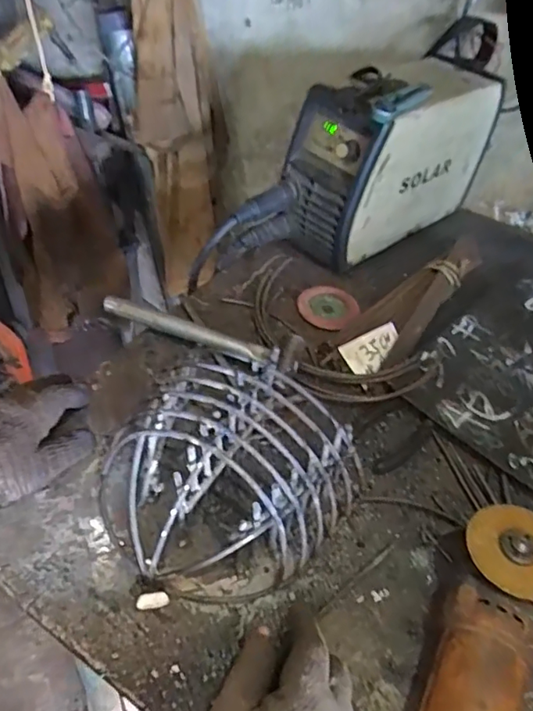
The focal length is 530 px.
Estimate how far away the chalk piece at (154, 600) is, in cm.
43.0
